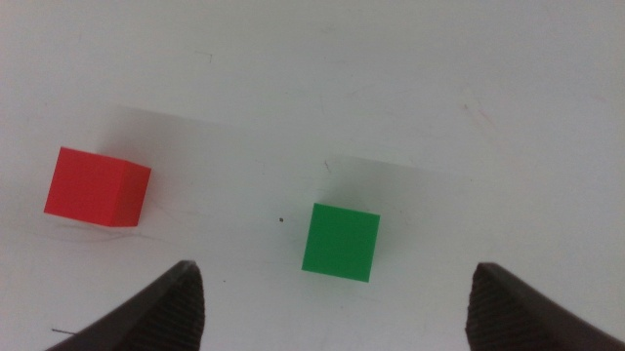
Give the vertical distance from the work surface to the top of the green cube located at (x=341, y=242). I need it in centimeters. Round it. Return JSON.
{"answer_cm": 5}
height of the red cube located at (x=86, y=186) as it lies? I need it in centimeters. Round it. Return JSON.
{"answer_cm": 7}
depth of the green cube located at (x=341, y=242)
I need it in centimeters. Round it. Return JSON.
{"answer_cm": 32}
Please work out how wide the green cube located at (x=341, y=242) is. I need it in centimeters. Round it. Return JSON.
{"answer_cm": 5}
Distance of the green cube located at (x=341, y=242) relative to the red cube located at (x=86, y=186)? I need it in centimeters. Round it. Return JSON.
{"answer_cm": 18}
